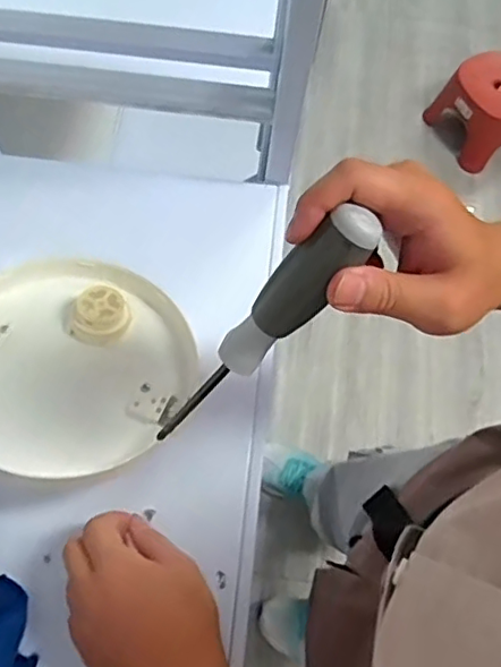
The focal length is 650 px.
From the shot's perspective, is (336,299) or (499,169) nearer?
(336,299)

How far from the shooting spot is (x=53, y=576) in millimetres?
516

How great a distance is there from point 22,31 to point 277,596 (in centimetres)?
116.1

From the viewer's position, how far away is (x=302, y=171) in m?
1.751

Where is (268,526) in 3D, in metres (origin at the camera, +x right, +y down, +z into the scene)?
(0.037, 0.422, 1.489)

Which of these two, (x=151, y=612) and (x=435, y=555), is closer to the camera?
(x=435, y=555)

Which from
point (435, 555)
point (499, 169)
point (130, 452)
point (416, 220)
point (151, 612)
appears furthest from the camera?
point (499, 169)

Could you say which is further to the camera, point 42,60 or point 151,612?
point 42,60

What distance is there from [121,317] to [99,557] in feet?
0.623

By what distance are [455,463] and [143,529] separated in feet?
0.977

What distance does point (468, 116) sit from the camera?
1700mm

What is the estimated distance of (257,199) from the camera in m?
0.653

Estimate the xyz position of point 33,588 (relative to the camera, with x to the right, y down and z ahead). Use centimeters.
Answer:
(-16.7, 19.4, 51.2)

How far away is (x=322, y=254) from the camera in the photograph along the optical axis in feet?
1.019

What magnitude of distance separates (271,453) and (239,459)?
943mm

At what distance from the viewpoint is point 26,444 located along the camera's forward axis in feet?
1.567

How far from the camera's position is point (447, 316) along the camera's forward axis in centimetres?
31.5

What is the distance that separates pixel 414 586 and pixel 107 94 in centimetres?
46.5

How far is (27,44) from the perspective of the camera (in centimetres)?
58.2

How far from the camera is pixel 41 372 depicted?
0.527 meters

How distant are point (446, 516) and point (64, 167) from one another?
0.472 m

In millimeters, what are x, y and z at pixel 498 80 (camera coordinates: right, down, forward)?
(660, -675, 1696)

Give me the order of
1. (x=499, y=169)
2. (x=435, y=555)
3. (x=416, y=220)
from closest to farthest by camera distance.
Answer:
(x=416, y=220)
(x=435, y=555)
(x=499, y=169)
